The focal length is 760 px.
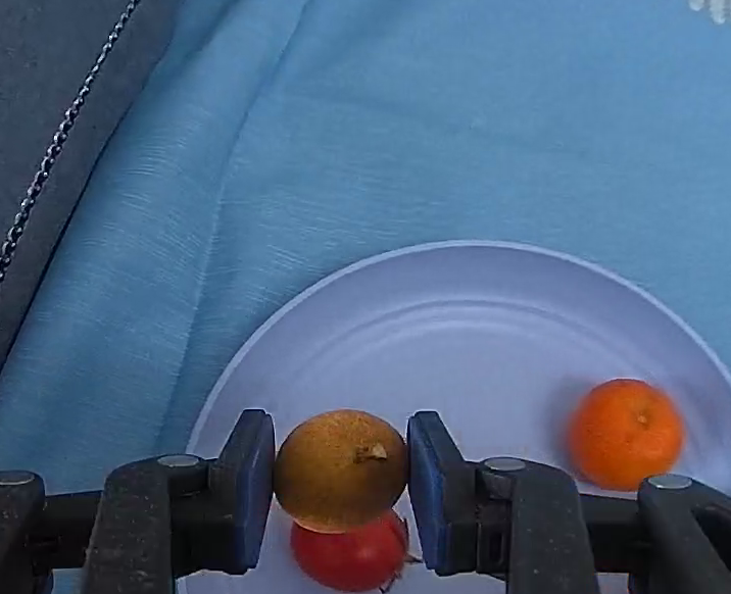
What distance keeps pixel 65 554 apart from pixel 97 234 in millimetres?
179

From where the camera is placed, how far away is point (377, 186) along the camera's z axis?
0.947ft

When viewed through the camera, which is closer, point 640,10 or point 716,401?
point 716,401

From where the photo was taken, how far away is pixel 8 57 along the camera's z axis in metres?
0.209

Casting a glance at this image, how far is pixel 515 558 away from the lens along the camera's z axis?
8.1 cm

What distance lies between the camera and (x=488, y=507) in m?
0.103

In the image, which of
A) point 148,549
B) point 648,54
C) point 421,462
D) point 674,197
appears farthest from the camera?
point 648,54

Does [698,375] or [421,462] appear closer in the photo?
[421,462]

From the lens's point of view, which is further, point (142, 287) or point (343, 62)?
point (343, 62)

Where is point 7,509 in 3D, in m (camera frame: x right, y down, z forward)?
(-0.045, 0.027, 0.085)

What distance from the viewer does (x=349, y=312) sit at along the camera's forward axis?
0.806ft

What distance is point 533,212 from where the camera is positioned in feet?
0.956

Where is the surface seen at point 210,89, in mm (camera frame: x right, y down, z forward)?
(-62, -83, 291)

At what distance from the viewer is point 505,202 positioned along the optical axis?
293 mm

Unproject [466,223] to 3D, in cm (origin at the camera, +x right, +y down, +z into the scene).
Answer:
(3.8, -2.8, 28.6)

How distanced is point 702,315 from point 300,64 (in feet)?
0.637

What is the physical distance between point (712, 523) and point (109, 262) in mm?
215

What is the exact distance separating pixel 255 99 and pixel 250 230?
2.36 inches

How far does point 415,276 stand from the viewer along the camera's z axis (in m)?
0.251

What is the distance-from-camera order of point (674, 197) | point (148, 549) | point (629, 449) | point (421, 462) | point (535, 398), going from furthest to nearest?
1. point (674, 197)
2. point (535, 398)
3. point (629, 449)
4. point (421, 462)
5. point (148, 549)

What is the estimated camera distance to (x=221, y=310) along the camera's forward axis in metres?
0.260

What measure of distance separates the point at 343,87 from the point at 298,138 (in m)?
0.032

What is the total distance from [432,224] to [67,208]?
0.443 ft
